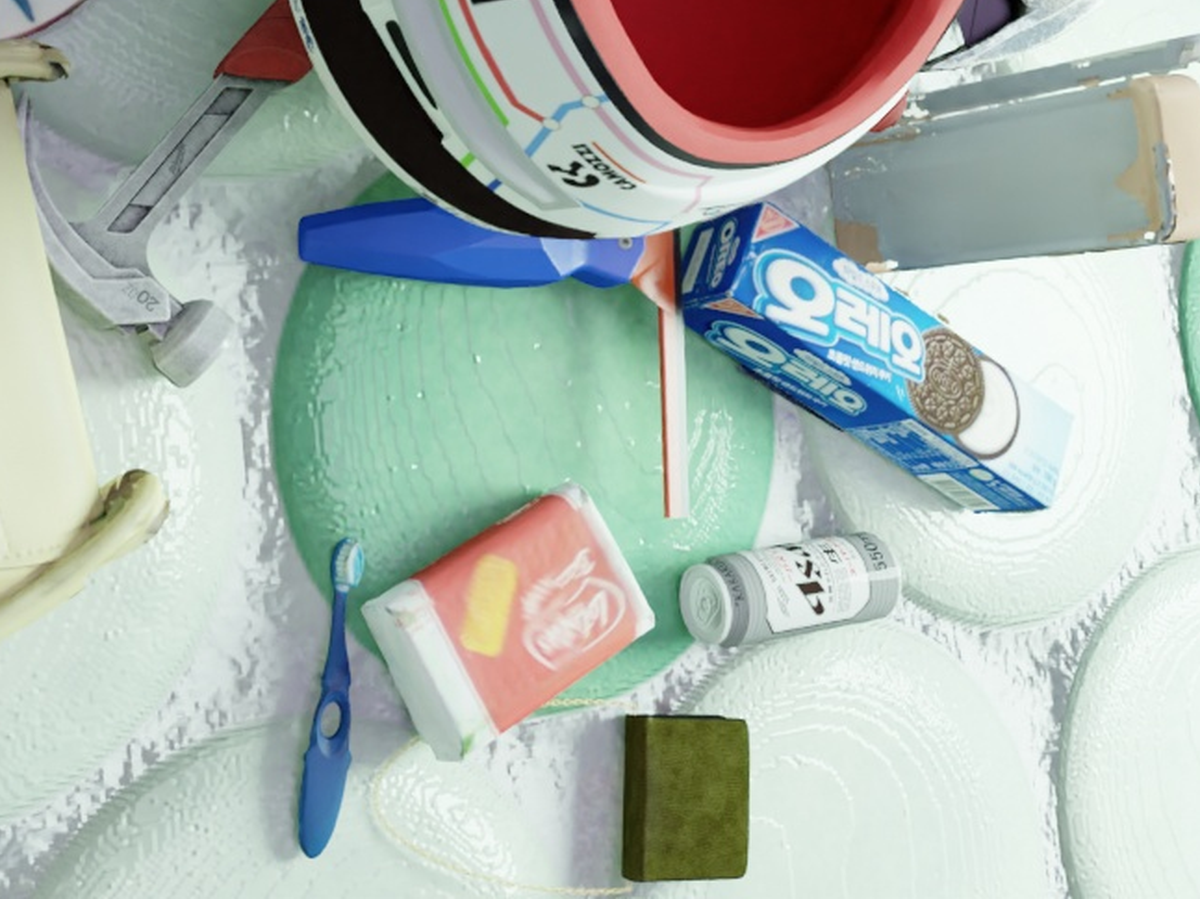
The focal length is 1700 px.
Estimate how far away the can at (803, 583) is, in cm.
81.9
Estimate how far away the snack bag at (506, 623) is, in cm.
74.7
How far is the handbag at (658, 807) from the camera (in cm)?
76.2
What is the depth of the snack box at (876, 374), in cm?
85.2
